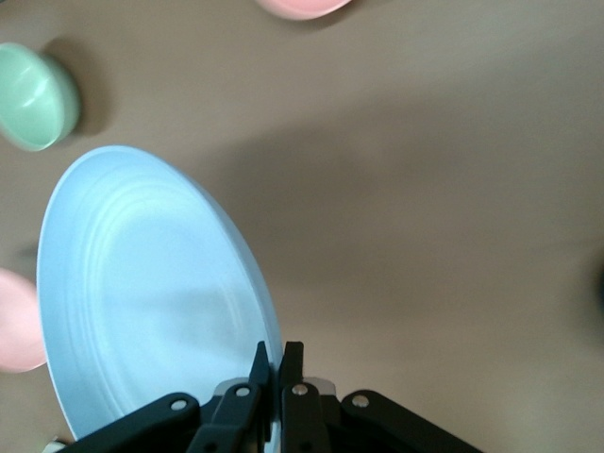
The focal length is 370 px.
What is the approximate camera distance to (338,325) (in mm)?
550

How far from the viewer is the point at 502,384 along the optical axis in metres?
0.500

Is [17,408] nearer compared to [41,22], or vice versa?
[41,22]

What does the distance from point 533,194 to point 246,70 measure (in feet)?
1.187

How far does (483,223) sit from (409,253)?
0.313 feet

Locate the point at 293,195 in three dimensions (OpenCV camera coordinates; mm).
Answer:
(-14, -43, 492)

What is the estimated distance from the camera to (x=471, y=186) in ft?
1.358

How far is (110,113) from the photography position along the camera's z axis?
0.534m

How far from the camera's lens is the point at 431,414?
21.89 inches

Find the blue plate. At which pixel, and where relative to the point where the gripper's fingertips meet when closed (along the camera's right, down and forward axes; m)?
(142, 293), offset (-0.088, -0.020, 0.056)

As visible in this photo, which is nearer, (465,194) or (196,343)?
(196,343)

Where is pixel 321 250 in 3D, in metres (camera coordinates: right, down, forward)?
(0.024, 0.031, 0.510)

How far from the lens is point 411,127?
1.349ft

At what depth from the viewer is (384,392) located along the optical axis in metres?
0.567

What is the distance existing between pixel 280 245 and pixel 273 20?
11.31 inches

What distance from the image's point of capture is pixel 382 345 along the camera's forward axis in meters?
0.538

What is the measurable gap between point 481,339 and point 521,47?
351mm

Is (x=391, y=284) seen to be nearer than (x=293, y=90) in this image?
No
